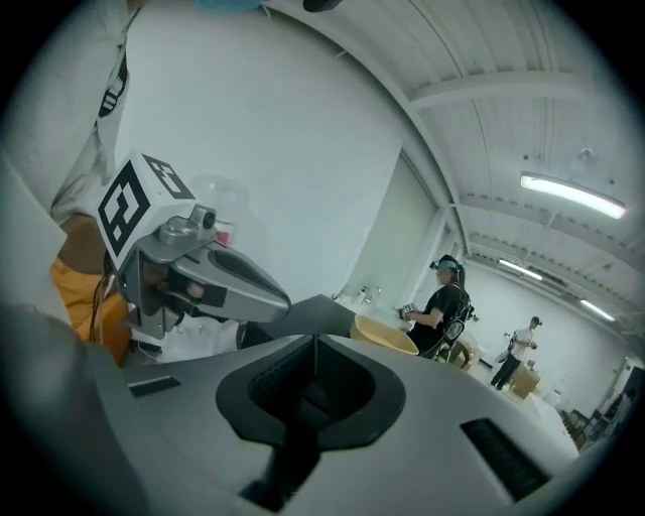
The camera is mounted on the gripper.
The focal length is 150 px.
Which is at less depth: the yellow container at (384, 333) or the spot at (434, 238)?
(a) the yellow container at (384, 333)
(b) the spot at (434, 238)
a
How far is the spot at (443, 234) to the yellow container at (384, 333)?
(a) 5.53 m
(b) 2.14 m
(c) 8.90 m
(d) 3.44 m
d
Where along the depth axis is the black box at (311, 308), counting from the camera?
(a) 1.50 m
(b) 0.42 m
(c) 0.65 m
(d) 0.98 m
b
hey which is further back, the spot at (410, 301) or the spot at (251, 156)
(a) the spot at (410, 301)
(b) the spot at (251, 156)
a
